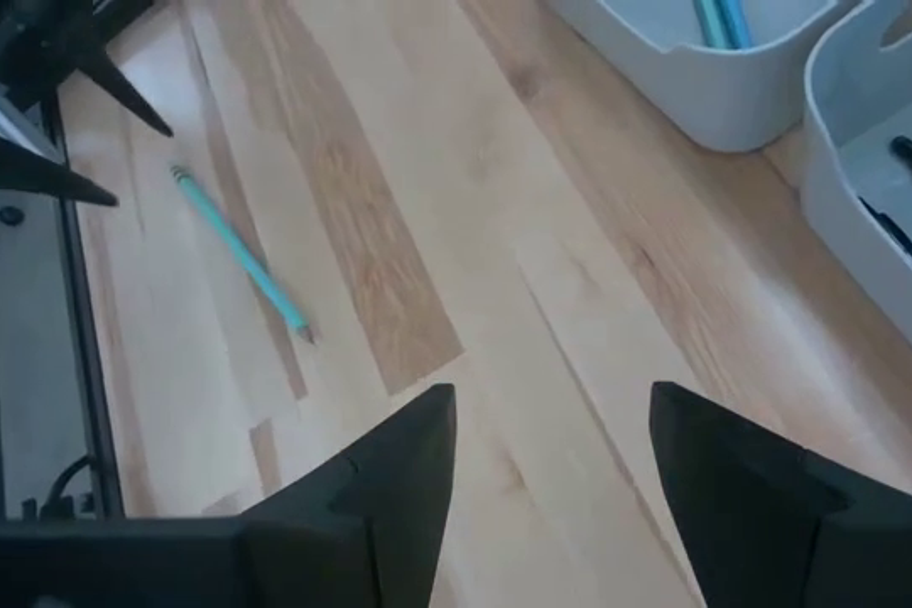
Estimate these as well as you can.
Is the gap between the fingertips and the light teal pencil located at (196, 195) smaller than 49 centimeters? yep
